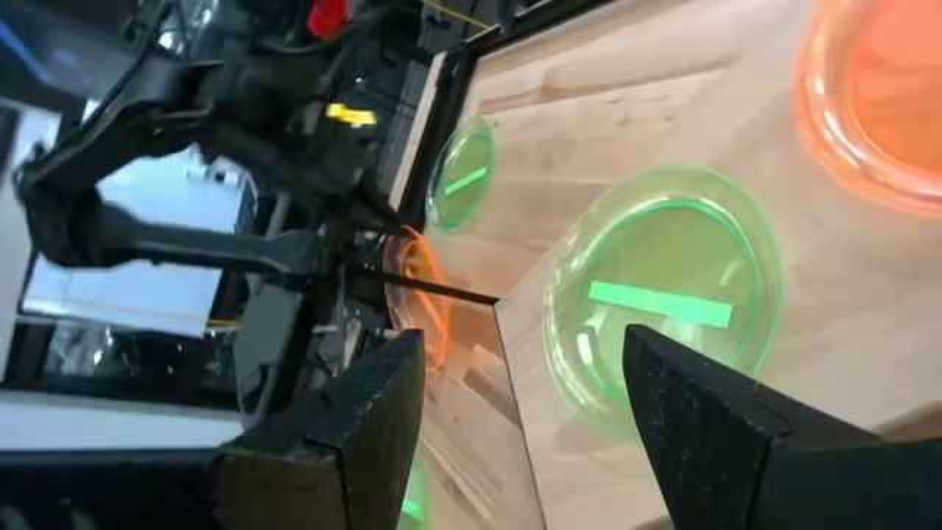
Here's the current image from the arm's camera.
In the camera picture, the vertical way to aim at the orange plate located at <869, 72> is up.
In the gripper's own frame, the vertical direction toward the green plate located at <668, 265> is down.
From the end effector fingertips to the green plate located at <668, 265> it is 19.8 cm.
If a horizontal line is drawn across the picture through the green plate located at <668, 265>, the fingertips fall below it.
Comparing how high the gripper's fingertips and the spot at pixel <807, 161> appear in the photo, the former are lower.
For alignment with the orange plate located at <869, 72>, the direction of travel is right.
